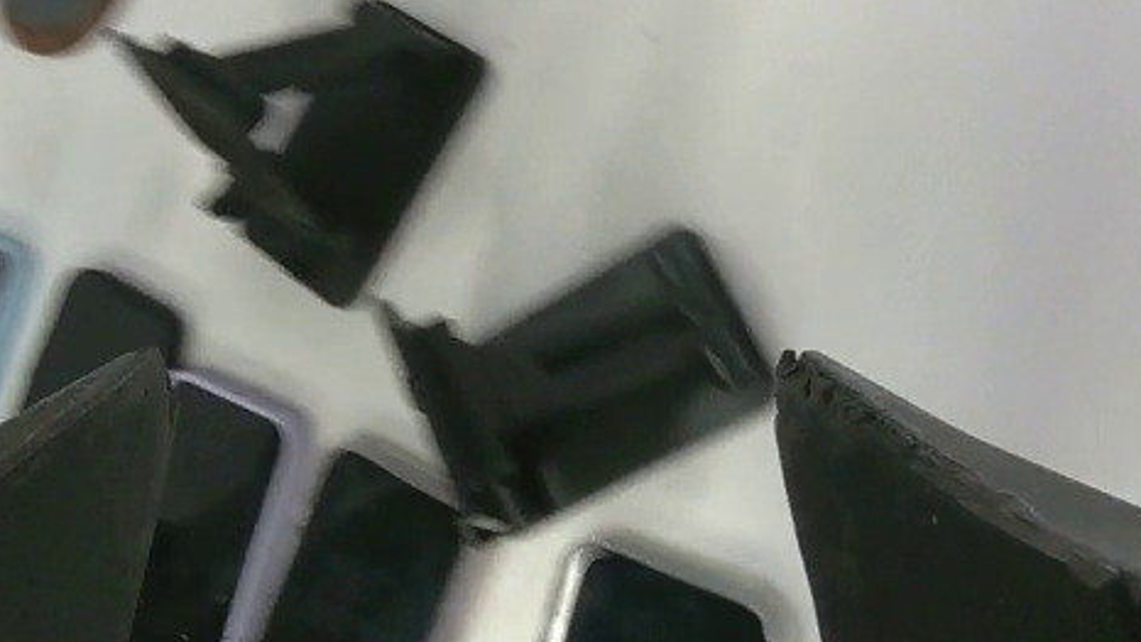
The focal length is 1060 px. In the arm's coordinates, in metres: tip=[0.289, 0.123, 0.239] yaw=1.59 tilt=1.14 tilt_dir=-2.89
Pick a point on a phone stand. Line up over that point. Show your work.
Phone stand: pixel (561, 403)
Where the gripper would land: (775, 428)
Error right in the picture: about -0.048 m
Error up in the picture: about 0.006 m
Picture right, in the arm's axes = (cos(yaw), sin(yaw)) = (cos(1.59), sin(1.59)) = (-0.019, 1.000)
Picture up, in the arm's axes = (-sin(yaw), cos(yaw)) = (-1.000, -0.019)
Move = error right * picture right + error up * picture up = -0.048 * (-0.019, 1.000) + 0.006 * (-1.000, -0.019) = (-0.005, -0.048) m
New position = tip + move = (0.289, 0.123) + (-0.005, -0.048) = (0.284, 0.075) m
Distance to move = sqrt((-0.005)^2 + (-0.048)^2) = 0.048 m
Lined up before moving (within 0.02 m)? 0.048 >= 0.02, so no
